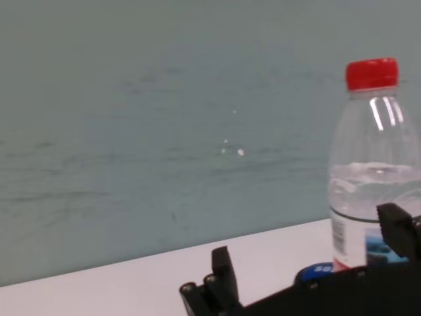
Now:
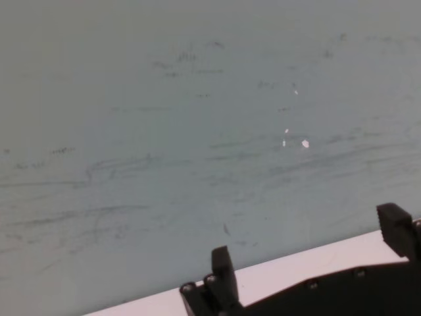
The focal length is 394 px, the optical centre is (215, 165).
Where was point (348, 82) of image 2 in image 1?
[276, 107]
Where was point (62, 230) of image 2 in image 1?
[39, 206]
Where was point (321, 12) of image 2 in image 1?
[257, 52]
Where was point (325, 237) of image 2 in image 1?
[253, 228]
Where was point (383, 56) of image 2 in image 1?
[305, 88]
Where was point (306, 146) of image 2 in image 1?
[241, 154]
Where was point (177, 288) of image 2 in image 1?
[129, 260]
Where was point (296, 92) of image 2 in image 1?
[234, 111]
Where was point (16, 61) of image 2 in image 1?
[14, 73]
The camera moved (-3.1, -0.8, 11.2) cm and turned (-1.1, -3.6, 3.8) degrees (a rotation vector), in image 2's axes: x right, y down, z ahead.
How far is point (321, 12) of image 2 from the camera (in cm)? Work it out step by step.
Same point in image 1: (257, 52)
Lens distortion: small
With the camera's turn undone = (257, 52) rotated by (1.1, 3.6, -3.8) degrees = (275, 39)
Parallax in x = 275 - 321 = -46 px
Pixels from centre = 275 - 215 = 60 px
Depth = (focal length * move right - pixels from centre * move ahead) / parallax = (394 * (-3.1) - 60 * 11.2) / (-46) = (-1221.4 - 672) / (-46) = -1893.4 / (-46) = 41.2 cm
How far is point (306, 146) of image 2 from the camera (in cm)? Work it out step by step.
Same point in image 1: (241, 154)
Lens distortion: small
With the camera's turn undone = (241, 154) rotated by (1.1, 3.6, -3.8) degrees = (265, 144)
Parallax in x = 265 - 306 = -41 px
Pixels from centre = 265 - 215 = 50 px
Depth = (focal length * move right - pixels from centre * move ahead) / parallax = (394 * (-3.1) - 50 * 11.2) / (-41) = (-1221.4 - 560) / (-41) = -1781.4 / (-41) = 43.4 cm
